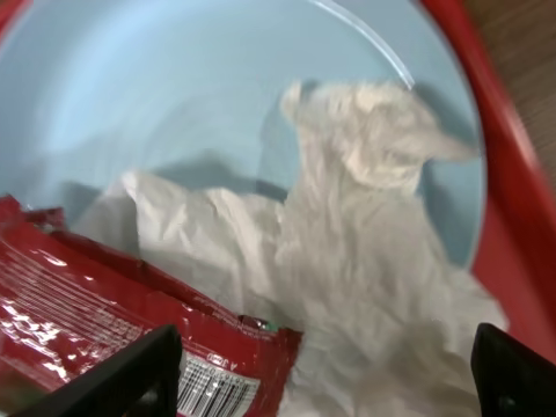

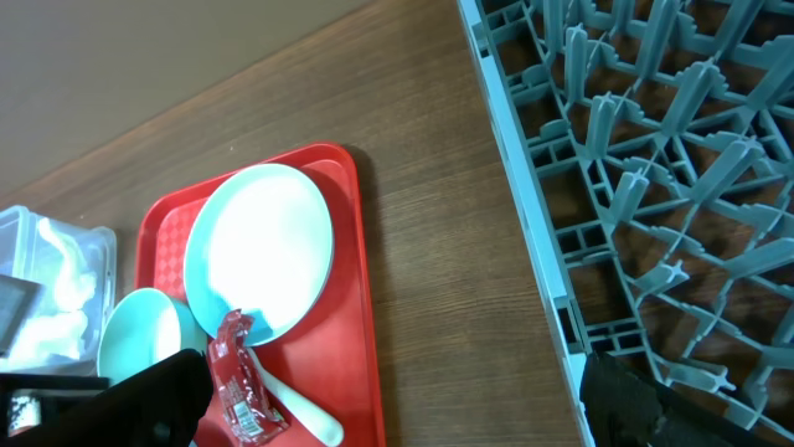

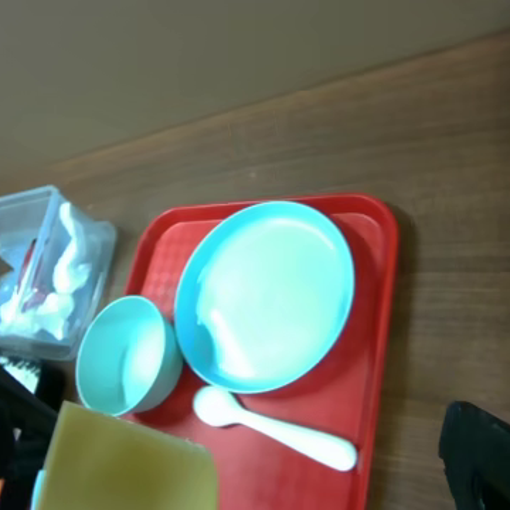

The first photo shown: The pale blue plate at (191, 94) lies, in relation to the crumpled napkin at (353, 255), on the left side of it in the image.
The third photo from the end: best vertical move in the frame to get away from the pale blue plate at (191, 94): down
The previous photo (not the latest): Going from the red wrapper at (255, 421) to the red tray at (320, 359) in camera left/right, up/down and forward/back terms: 56mm to the right, 51mm up and 13mm forward.
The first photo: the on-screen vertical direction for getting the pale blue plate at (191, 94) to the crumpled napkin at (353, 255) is down
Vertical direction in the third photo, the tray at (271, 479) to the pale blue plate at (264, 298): up.
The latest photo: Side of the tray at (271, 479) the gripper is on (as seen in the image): left
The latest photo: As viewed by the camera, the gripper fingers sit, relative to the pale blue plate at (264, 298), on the left.
